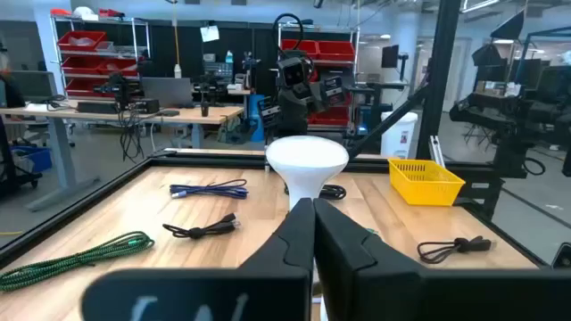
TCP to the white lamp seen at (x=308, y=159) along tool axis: 0.194 m.
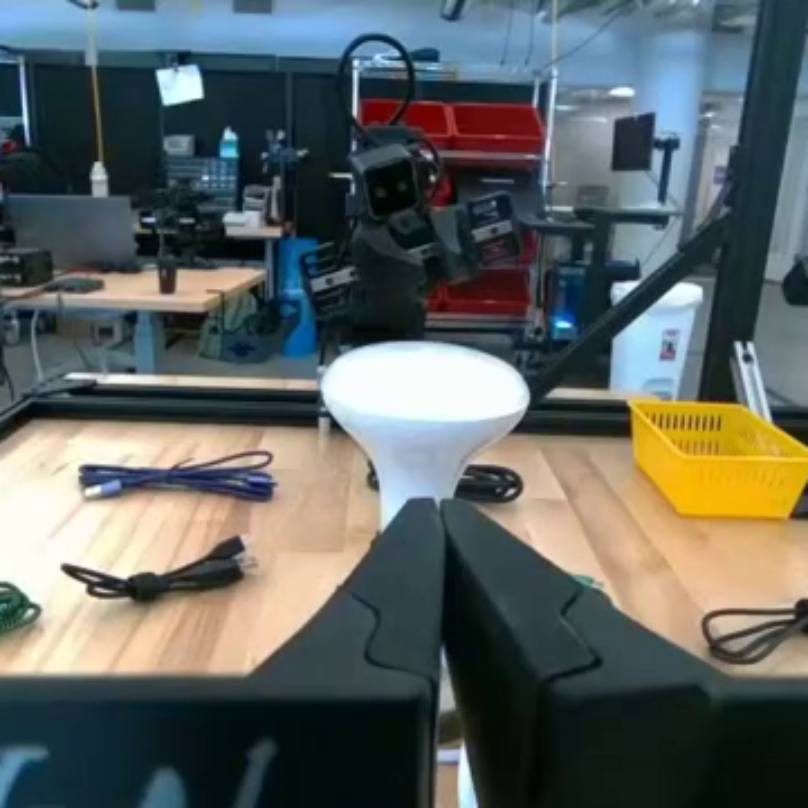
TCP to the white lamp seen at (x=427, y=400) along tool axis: 0.194 m.
